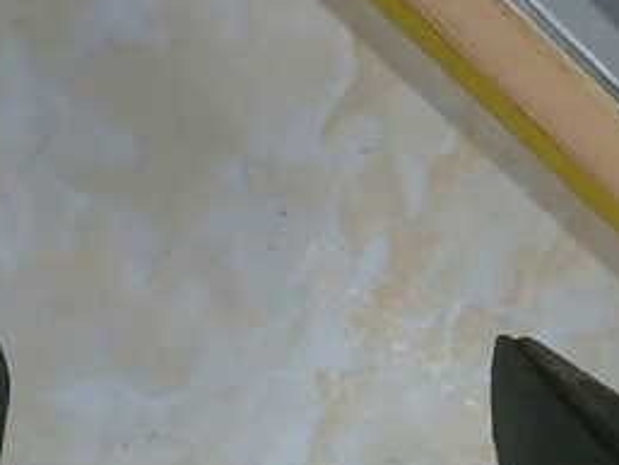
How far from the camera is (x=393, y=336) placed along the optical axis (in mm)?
245

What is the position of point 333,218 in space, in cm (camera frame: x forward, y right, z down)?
(23.9, 0.5, -0.3)

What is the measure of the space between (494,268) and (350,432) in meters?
0.05

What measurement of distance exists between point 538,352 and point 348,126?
10.8 centimetres

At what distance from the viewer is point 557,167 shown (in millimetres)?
238

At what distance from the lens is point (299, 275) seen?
0.785ft

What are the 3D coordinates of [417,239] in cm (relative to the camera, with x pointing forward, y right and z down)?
(24.3, 2.5, 0.2)

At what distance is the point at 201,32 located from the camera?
0.23m

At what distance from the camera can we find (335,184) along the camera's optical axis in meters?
0.24

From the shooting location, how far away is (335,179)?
23.8 cm

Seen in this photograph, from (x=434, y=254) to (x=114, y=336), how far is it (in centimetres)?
7.6

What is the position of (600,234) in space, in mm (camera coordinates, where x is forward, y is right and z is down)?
(249, 68, 1)

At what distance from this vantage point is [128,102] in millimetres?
228

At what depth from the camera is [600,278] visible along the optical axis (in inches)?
9.88

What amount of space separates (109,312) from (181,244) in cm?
2.2

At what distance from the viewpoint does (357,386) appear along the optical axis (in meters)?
0.24
